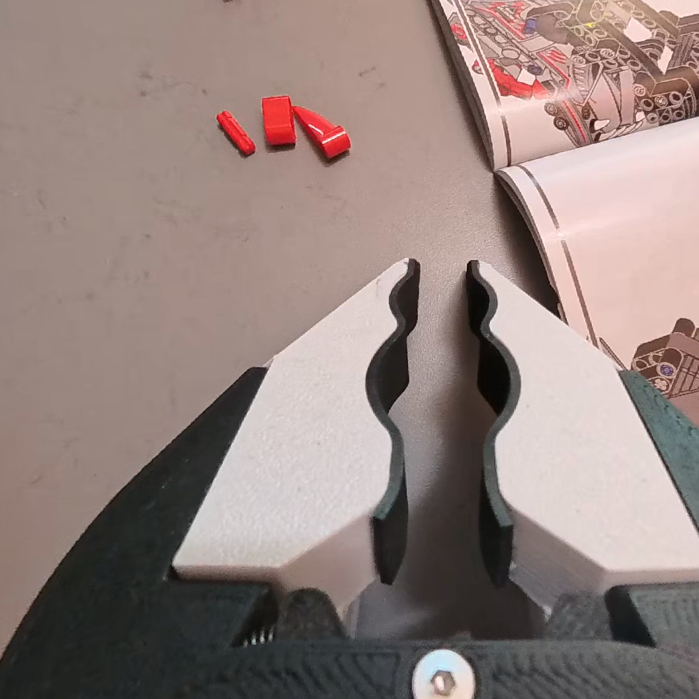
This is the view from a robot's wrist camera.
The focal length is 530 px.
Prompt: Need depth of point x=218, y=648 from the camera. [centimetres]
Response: Measured from the camera, point x=218, y=648 is 6.1 cm away.

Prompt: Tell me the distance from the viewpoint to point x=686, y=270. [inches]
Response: From where the picture was taken, point x=686, y=270 is about 5.1 in away.

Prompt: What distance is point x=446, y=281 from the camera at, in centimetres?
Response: Along the camera's viewing axis, point x=446, y=281 is 15.1 cm out.

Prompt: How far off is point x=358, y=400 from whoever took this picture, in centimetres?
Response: The depth of point x=358, y=400 is 8.9 cm.

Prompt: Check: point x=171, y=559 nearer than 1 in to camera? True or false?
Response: false

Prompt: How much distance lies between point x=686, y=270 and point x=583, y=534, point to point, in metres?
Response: The real-world distance between point x=686, y=270 and point x=583, y=534 is approximately 0.100 m.

